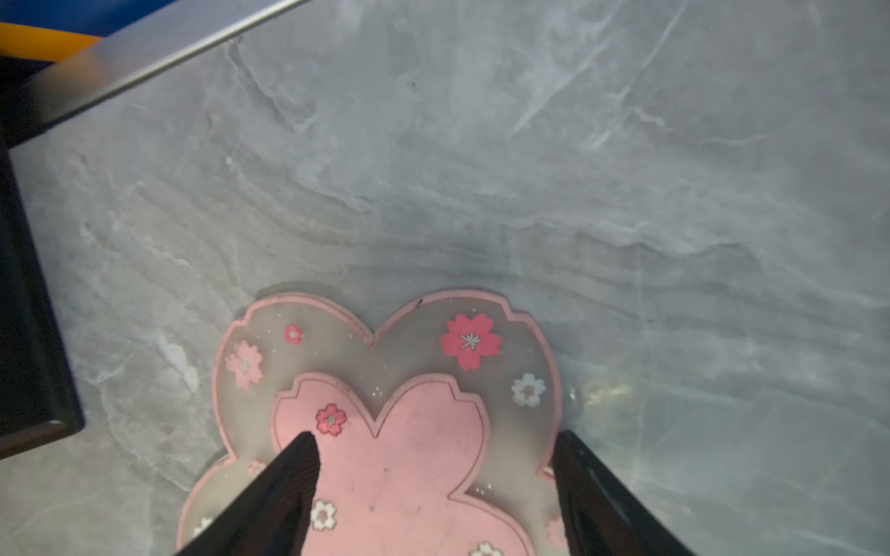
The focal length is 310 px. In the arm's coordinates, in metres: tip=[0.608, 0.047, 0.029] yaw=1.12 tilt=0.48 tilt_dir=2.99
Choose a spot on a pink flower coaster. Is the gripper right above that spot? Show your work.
Pink flower coaster: at (434, 479)
Where the gripper would land: (435, 431)
Gap right in the picture ≈ -0.001 m
Gap up in the picture ≈ -0.015 m
Picture right, in the arm's axes = (cos(yaw), sin(yaw)) = (cos(1.12), sin(1.12)) = (0.436, 0.900)
Picture up, in the arm's axes = (-sin(yaw), cos(yaw)) = (-0.900, 0.436)
Move = gap right × picture right + gap up × picture up = -0.001 × (0.436, 0.900) + (-0.015) × (-0.900, 0.436) = (0.013, -0.007) m
New position = tip + move = (0.608, 0.047) + (0.013, -0.007) = (0.621, 0.040) m
Distance to move = √(0.013² + (-0.007)²) = 0.015 m
Lined up (within 0.02 m)? 0.015 < 0.02, so yes
